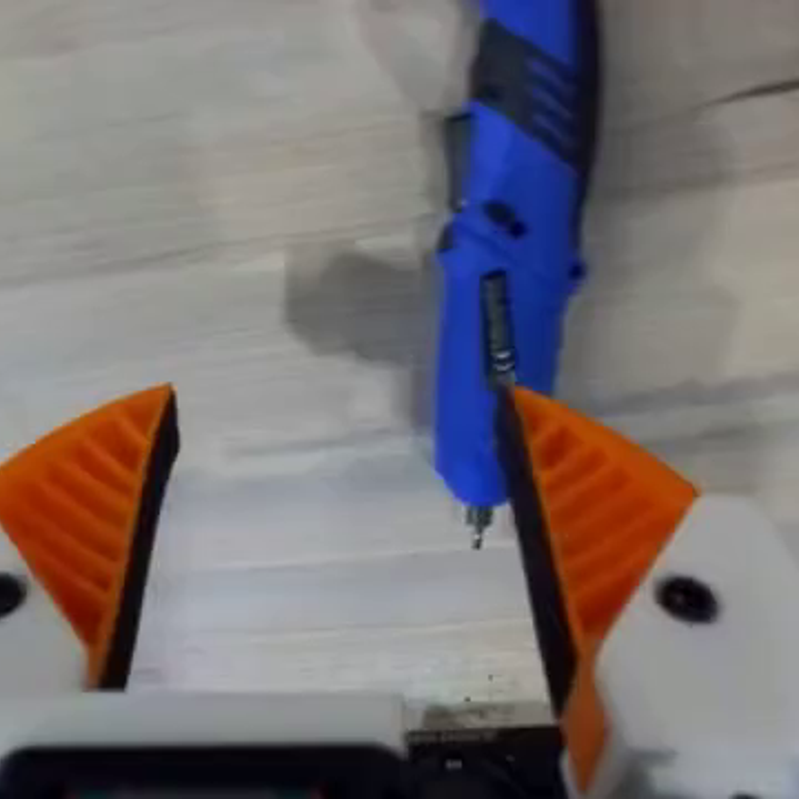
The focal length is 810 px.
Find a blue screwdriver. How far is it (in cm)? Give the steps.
Pixel: (518, 203)
Edge pixels: (441, 265), (583, 276)
Size in pixels = √((583 - 441)² + (276 - 265)²) = 142 px
Physical size ≈ 5.3 cm
Depth = focal length × physical size / size in pixels = 810 × 5.3 / 142 = 30.2 cm
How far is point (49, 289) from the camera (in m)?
0.358
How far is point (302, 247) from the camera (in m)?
0.339
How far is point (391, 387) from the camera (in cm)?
35.1
